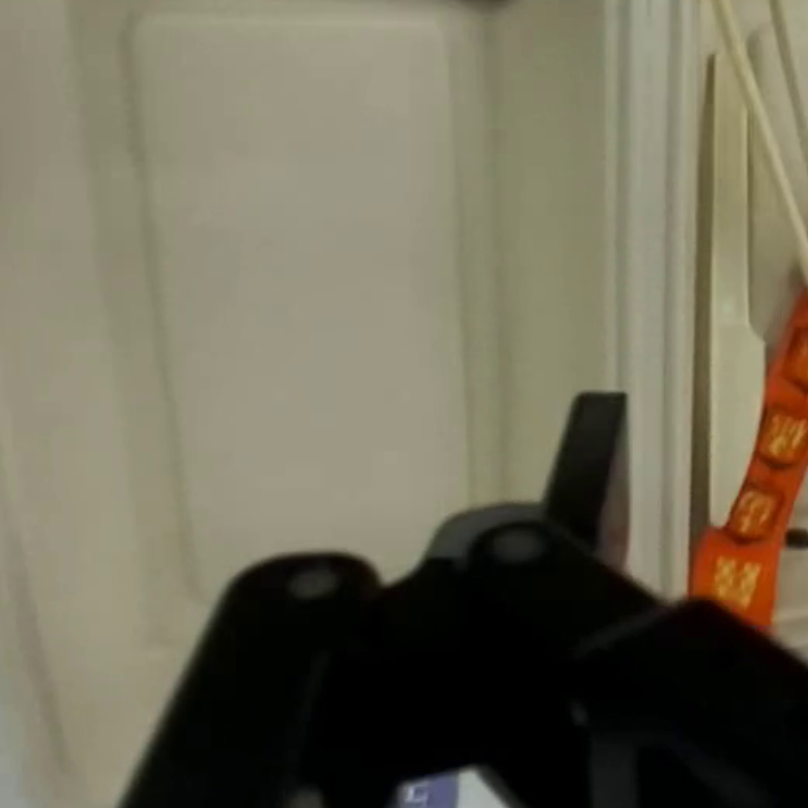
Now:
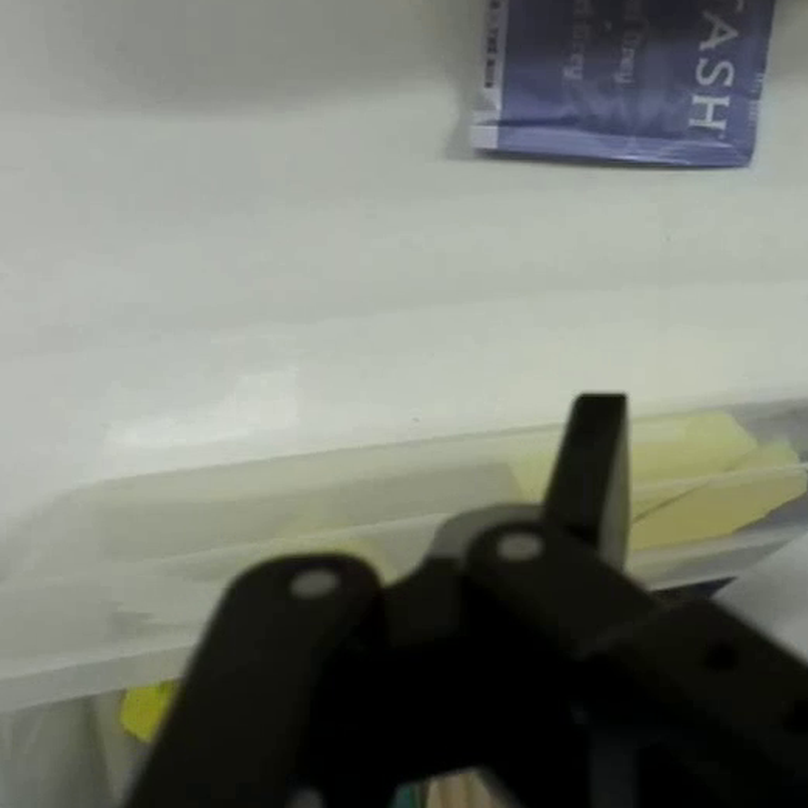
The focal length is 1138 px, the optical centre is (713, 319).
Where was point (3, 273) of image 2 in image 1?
out of view
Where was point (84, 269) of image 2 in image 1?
out of view
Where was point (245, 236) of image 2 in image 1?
out of view
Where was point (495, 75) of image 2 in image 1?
hidden
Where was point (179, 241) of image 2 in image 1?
out of view
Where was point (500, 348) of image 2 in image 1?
out of view
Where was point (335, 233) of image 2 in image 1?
out of view
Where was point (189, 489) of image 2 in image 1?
out of view
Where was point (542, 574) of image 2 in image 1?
on the gripper
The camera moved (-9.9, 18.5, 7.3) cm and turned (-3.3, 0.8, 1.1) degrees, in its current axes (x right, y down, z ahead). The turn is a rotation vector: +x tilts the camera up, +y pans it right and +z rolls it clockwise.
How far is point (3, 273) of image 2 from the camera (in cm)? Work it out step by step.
Match in image 1: out of view, so can't triangulate
Estimated depth ≈ 26.3 cm
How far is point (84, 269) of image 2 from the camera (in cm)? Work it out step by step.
Match in image 1: out of view, so can't triangulate
Estimated depth ≈ 26.8 cm
